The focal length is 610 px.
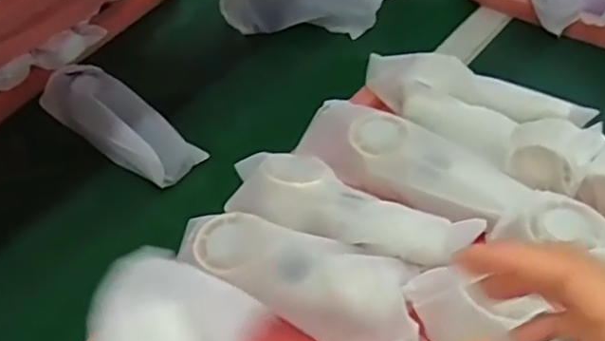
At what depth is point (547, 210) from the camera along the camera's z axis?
457mm

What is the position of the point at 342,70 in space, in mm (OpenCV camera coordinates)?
(52, -130, 787)

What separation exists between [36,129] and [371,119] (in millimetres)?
438

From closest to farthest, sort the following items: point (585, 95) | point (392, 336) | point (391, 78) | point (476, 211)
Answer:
point (392, 336) → point (476, 211) → point (391, 78) → point (585, 95)

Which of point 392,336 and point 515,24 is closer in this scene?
point 392,336

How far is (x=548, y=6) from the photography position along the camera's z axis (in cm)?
66.6

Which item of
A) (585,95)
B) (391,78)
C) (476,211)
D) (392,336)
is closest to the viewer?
(392,336)

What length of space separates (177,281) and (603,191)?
0.348 meters

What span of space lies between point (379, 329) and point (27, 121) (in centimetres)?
51.8

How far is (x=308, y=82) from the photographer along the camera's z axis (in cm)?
80.2

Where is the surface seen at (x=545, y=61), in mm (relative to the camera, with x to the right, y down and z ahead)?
(286, -129, 718)

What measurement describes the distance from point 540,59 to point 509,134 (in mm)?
263

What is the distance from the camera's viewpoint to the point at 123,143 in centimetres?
57.8

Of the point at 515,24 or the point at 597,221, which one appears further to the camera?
the point at 515,24

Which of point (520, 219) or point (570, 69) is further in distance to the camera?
point (570, 69)

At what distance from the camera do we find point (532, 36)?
72.7 centimetres

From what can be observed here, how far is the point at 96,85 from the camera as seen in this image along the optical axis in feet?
2.034

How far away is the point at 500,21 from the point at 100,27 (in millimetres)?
493

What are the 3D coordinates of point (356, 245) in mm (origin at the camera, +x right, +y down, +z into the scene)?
(41, 58, 477)

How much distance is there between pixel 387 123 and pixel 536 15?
28.6 centimetres

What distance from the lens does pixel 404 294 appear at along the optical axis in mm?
434

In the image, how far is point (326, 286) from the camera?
1.446ft

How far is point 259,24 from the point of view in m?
0.744
